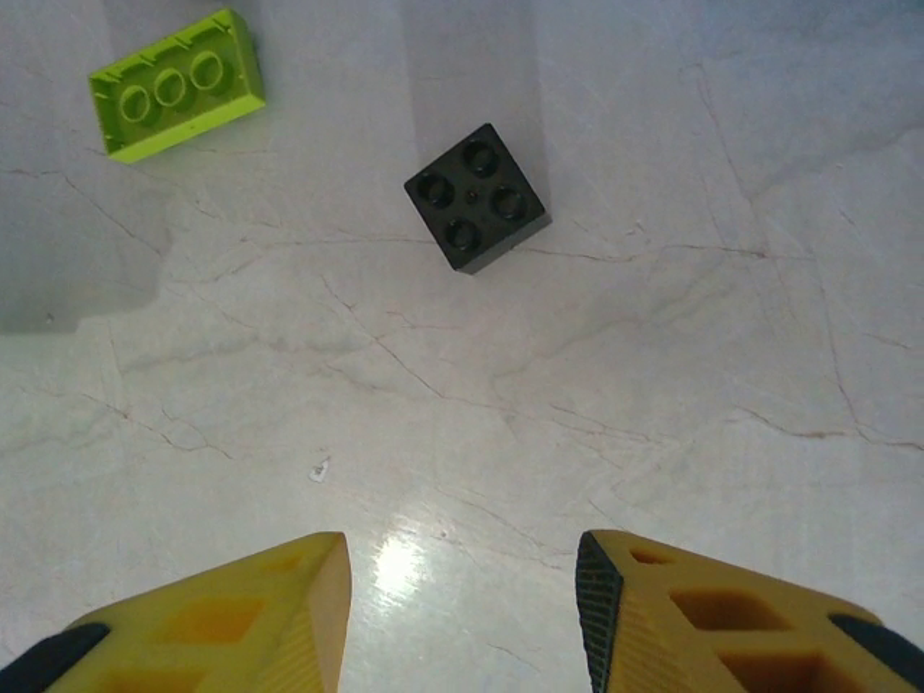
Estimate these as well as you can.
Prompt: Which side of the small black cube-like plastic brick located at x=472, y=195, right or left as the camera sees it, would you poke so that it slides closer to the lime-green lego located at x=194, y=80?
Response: Right.

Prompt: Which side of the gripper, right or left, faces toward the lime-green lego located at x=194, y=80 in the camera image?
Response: Left.

